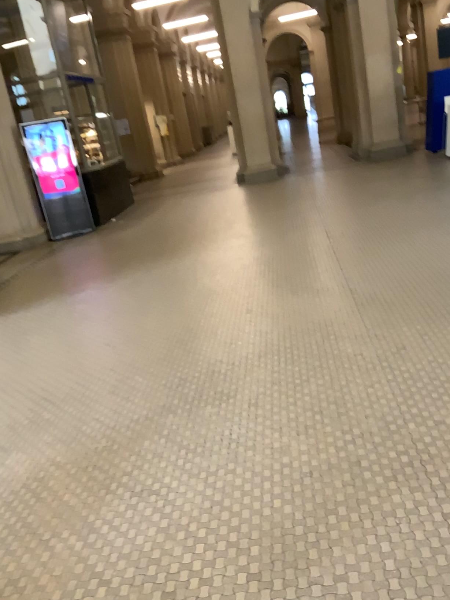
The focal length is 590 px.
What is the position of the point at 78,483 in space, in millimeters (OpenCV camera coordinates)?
(-649, 811, 2599)

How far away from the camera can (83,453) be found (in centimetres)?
284

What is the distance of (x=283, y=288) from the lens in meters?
4.69

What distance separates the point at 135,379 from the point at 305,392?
1.12m

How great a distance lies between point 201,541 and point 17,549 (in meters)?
0.73

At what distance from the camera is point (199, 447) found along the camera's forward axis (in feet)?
8.83

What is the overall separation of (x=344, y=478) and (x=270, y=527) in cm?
37

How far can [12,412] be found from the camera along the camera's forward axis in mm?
3467

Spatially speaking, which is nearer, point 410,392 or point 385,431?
point 385,431

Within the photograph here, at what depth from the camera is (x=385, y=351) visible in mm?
3294

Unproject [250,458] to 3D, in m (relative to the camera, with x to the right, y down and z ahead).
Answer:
(0.11, 0.68, 2.53)

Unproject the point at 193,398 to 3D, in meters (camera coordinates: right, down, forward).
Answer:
(-0.17, 0.53, 3.19)

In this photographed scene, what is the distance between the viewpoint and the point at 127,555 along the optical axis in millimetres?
2107

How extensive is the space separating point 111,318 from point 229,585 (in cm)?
316

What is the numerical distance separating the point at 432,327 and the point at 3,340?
3.29 metres

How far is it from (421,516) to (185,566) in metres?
0.83

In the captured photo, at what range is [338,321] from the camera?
3.84 m

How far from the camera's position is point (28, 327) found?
4.99 meters

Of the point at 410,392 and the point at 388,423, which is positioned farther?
the point at 410,392

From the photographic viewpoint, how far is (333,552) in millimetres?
1935
